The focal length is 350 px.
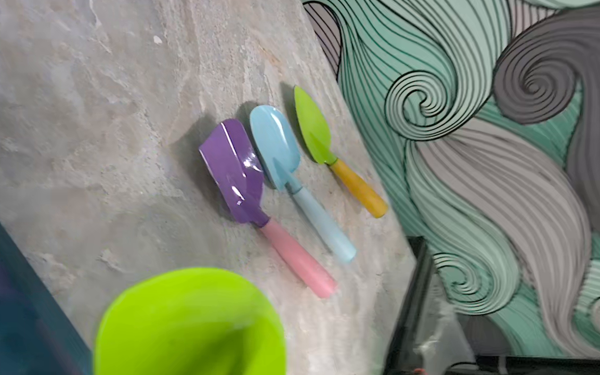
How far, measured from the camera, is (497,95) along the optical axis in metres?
0.581

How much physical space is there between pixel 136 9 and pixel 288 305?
11.79 inches

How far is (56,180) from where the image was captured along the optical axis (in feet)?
0.671

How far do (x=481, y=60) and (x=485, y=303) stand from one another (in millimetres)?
428

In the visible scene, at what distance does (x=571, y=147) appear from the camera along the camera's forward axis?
575mm

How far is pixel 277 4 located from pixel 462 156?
1.245ft

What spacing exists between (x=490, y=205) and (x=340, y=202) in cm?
30.3

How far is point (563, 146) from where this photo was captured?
1.896 ft

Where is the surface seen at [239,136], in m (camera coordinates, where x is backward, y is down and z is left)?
(-0.336, -0.046, 0.061)

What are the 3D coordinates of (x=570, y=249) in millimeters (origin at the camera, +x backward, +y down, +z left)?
(-633, 96, -425)

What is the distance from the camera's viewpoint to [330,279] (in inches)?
14.89

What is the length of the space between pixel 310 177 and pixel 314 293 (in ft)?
0.470

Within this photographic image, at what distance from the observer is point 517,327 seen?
0.727 m

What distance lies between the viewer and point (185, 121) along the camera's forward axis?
1.001 ft

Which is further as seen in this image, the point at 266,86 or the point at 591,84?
the point at 591,84

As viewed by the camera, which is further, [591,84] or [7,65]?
[591,84]

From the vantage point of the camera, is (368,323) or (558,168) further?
(558,168)

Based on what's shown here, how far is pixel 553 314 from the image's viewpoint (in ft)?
2.261

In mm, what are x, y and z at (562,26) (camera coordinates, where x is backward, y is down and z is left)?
(-522, -193, -332)

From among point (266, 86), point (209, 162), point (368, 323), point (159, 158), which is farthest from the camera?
point (368, 323)

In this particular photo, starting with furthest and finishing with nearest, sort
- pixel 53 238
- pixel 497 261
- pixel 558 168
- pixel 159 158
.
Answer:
pixel 497 261 > pixel 558 168 > pixel 159 158 > pixel 53 238

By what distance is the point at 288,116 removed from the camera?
45.2cm

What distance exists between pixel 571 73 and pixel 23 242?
653 millimetres
